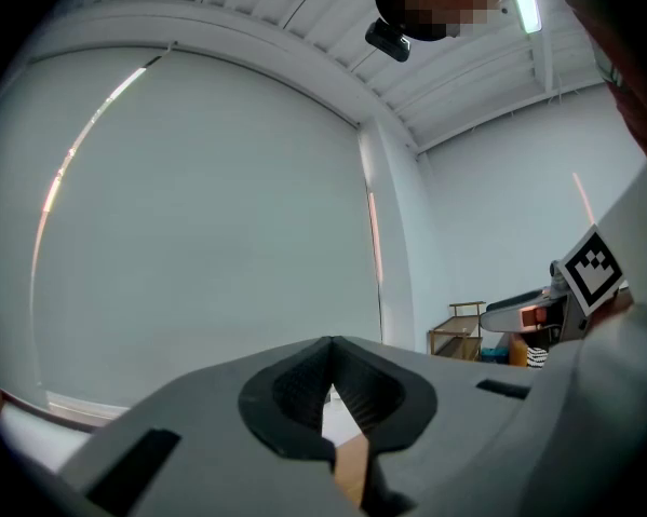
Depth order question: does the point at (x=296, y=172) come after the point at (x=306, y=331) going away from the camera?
yep

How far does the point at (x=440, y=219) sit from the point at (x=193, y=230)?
224.5 cm

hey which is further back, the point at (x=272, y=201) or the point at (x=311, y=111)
the point at (x=311, y=111)

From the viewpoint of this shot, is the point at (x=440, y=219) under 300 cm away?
yep

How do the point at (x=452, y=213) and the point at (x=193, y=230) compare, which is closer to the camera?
the point at (x=193, y=230)

